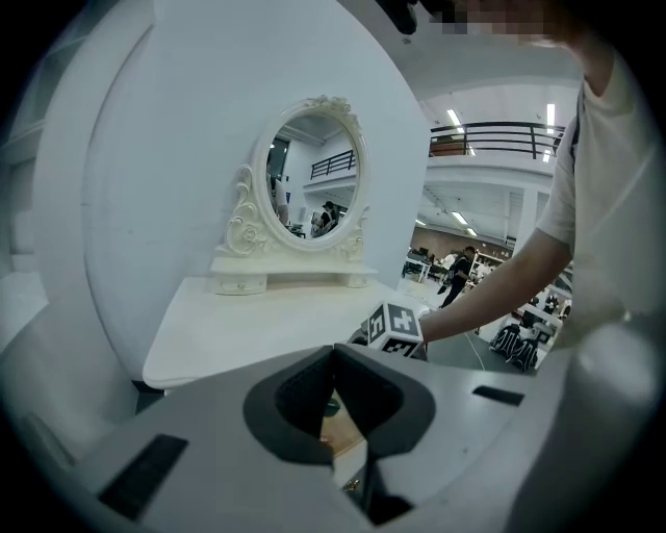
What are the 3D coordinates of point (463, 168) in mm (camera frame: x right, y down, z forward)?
(2349, -1786, 2030)

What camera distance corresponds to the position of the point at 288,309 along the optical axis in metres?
0.473

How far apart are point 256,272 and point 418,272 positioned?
5.644 meters

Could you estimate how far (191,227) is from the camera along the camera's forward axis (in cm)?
45.6

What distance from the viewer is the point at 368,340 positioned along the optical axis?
0.249m

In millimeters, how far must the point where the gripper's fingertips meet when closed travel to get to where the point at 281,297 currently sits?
464

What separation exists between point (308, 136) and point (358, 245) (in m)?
0.576

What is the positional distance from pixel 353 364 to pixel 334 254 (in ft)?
2.333

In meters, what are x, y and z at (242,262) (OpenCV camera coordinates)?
(-0.308, -0.019, 0.509)

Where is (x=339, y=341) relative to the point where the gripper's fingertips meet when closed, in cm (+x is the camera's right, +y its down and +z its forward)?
(1.3, 13.3, 26.7)

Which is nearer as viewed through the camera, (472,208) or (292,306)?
(292,306)

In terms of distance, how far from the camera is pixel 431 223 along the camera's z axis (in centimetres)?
443.8

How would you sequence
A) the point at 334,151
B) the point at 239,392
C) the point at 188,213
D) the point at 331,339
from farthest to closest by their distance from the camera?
the point at 334,151, the point at 188,213, the point at 331,339, the point at 239,392

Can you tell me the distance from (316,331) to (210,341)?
0.835 feet

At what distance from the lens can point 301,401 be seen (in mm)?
69

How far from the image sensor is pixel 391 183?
862 mm

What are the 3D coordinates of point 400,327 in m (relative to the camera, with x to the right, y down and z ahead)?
(0.101, 0.087, 0.214)

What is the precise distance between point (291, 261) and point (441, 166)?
3.402m

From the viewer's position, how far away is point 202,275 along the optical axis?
0.517m

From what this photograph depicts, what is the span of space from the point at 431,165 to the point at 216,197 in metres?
3.600

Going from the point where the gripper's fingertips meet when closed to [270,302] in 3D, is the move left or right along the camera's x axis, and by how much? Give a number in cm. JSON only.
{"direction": "left", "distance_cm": 20.6}

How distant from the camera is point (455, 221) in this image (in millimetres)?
3966

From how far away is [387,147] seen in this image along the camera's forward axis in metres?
0.756

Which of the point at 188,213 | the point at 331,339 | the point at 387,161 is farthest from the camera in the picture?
the point at 387,161

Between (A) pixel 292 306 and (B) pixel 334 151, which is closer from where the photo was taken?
(A) pixel 292 306

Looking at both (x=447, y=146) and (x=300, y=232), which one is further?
(x=447, y=146)

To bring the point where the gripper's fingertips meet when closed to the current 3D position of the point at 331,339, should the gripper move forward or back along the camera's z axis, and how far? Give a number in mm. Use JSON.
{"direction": "forward", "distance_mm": 268}
